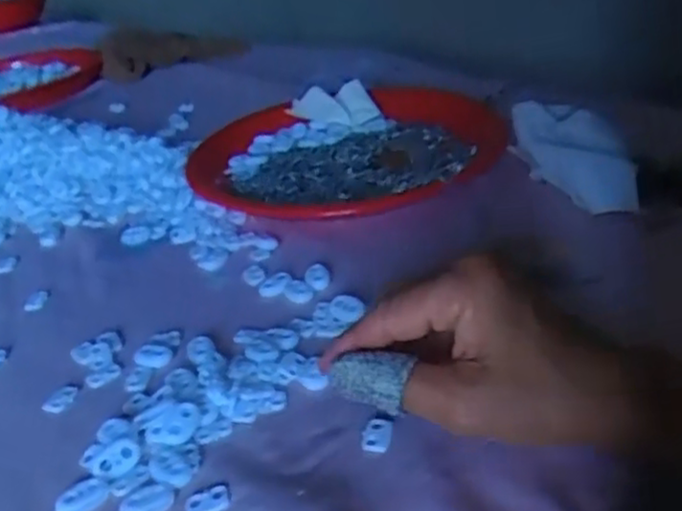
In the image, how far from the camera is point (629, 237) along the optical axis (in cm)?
44.0

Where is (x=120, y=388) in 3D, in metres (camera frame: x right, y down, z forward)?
(-0.118, 0.071, 0.398)

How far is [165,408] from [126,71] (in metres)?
0.680

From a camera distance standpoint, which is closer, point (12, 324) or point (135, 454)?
point (135, 454)

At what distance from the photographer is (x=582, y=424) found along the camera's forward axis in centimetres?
28.9

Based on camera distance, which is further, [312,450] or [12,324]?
[12,324]

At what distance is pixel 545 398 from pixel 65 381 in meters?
0.264

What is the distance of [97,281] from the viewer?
50.5 cm

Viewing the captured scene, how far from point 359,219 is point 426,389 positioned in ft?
0.726

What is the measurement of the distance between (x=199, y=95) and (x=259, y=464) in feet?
2.166

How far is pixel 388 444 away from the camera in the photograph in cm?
33.0

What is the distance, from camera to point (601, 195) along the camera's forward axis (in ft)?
1.563

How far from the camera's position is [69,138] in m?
0.655

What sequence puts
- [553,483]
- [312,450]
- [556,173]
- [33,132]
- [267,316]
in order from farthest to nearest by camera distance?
[33,132] > [556,173] > [267,316] > [312,450] > [553,483]

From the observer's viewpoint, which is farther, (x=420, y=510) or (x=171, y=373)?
(x=171, y=373)

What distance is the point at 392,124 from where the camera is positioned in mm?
669

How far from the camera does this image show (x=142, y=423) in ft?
1.182

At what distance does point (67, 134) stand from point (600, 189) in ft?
1.499

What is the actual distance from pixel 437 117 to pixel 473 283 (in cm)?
39.7

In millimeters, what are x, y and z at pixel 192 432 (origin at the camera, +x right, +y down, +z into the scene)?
(-71, 84, 352)

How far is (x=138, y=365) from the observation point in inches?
16.20

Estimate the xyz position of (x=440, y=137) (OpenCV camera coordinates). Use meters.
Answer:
(0.086, -0.103, 0.634)

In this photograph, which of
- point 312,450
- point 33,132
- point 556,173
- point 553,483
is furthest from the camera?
point 33,132
